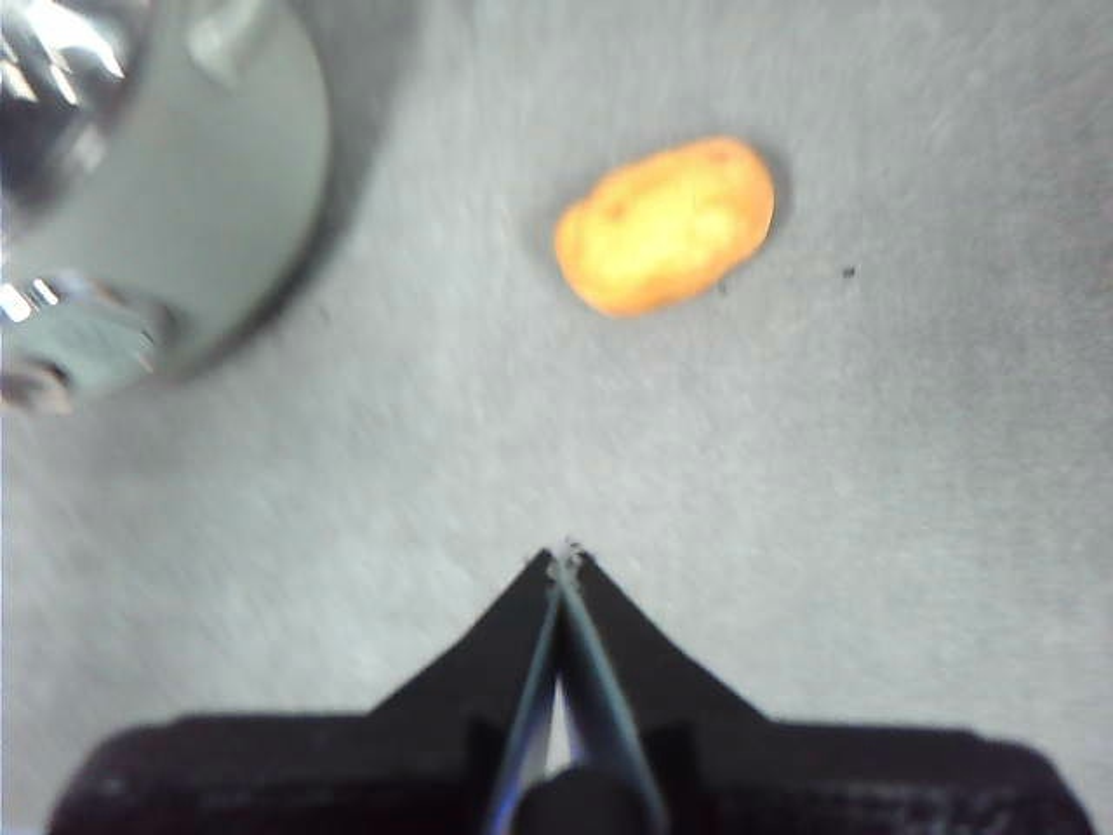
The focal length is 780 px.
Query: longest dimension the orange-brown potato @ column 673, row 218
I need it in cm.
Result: 9.3
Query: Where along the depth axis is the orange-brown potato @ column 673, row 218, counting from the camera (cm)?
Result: 30.8
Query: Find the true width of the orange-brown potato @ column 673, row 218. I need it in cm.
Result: 5.8
